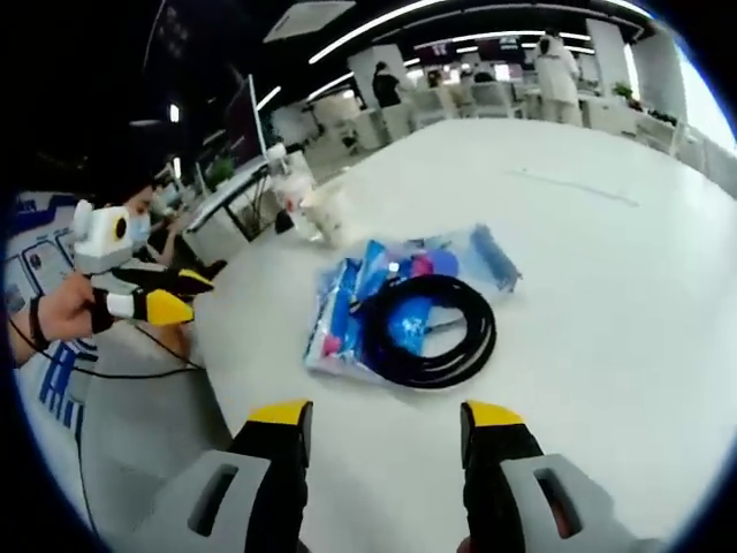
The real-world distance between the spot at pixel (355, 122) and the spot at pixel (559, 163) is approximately 3880 millimeters.
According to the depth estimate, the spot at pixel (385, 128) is 3151 millimeters from the camera.
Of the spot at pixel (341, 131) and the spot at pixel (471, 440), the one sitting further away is the spot at pixel (341, 131).
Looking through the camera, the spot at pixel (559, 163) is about 352 millimeters away.
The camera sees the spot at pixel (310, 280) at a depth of 329 millimeters.
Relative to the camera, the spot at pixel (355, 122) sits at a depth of 3291 millimeters.
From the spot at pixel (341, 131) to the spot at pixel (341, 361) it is 4630 millimeters.
